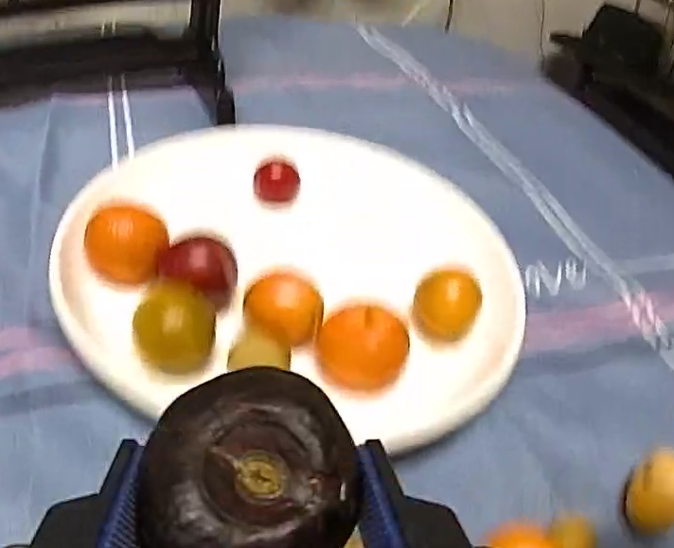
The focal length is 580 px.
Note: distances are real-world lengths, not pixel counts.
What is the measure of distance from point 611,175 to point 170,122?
15.95 inches

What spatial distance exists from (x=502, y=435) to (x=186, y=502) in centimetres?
21.1

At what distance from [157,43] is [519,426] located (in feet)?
1.41

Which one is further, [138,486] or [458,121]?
[458,121]

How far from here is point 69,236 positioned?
11.21 inches

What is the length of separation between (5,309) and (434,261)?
9.86 inches

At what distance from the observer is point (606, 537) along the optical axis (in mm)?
237

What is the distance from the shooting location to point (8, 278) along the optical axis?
11.23 inches

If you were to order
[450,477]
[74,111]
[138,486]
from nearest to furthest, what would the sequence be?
[138,486] < [450,477] < [74,111]

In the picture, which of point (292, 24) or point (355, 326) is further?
point (292, 24)

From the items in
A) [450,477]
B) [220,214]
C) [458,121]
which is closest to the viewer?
[450,477]

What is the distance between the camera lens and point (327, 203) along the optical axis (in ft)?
1.28

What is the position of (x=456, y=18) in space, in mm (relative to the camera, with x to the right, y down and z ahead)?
(293, -590, 1247)

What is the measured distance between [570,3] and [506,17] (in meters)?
0.21

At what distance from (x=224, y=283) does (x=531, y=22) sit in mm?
1337

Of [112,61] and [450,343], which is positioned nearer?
[450,343]

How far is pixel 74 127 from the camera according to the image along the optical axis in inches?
17.13

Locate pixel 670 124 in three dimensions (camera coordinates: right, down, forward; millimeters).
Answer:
(726, -322, 1076)

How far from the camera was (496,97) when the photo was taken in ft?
1.92

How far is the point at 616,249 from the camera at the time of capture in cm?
41.2

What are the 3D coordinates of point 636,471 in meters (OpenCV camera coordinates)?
(0.156, 0.096, 0.257)

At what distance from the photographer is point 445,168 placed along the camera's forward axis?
0.46 metres

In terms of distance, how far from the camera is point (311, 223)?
14.64 inches
